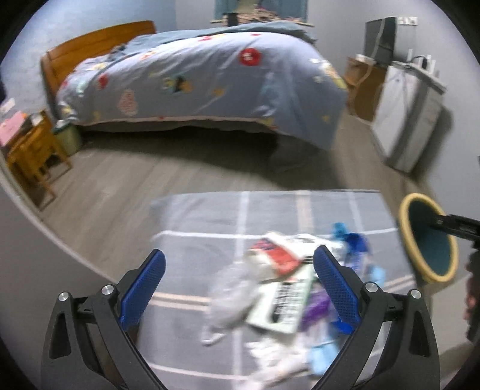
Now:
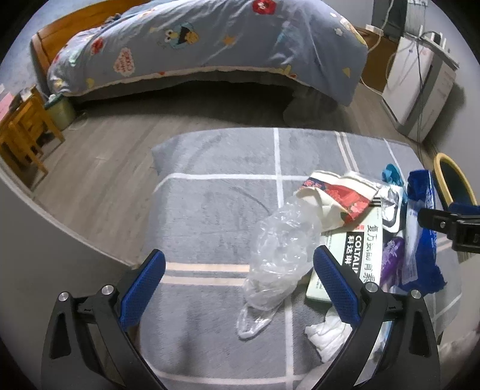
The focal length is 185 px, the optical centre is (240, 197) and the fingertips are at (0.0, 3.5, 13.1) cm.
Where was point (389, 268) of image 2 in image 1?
[317, 309]
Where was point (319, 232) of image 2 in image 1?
[256, 282]
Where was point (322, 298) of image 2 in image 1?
[258, 324]
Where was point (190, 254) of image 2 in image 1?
[174, 288]
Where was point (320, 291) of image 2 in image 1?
[257, 319]
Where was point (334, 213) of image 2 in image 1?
[268, 269]
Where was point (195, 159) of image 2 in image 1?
[181, 219]
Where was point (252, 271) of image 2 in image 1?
[213, 302]
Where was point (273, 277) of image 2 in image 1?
[226, 307]
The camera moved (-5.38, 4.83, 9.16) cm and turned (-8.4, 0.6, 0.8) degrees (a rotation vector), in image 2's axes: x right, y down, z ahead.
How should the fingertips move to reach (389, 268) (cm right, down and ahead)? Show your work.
Match in image 1: (317, 309)
Lens distortion: too large to triangulate
Depth by eye: about 14.3 cm
Right of the camera: about 16.6 cm
Down from the camera: about 7.9 cm
From the fingertips = (right, down, depth) - fingertips = (16.6, 7.9, 14.3) - (0.0, 3.5, 13.1) = (16.6, 4.4, 1.2) cm
If I closed now, would that point be between the fingertips? no
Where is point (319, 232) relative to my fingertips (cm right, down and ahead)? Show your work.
Match in image 1: (256, 282)
Lens distortion: small
With the camera's turn undone = (256, 282) rotated by (8.4, -0.6, -0.8) degrees = (254, 251)
Parallax in x = 254 - 319 = -65 px
Pixels from centre = 254 - 240 = 14 px
Depth = (focal length * move right - pixels from centre * move ahead) / parallax = (185 * (-5.38) - 14 * 9.16) / (-65) = (-995.3 - 128.24) / (-65) = -1123.54 / (-65) = 17.3 cm
Right of the camera: about 8.0 cm
Down from the camera: about 3.5 cm
From the fingertips = (right, down, depth) - fingertips = (8.0, 3.5, 17.3) - (0.0, 3.5, 13.1) = (8.0, 0.0, 4.2) cm
If I closed now, would that point be between the fingertips? no
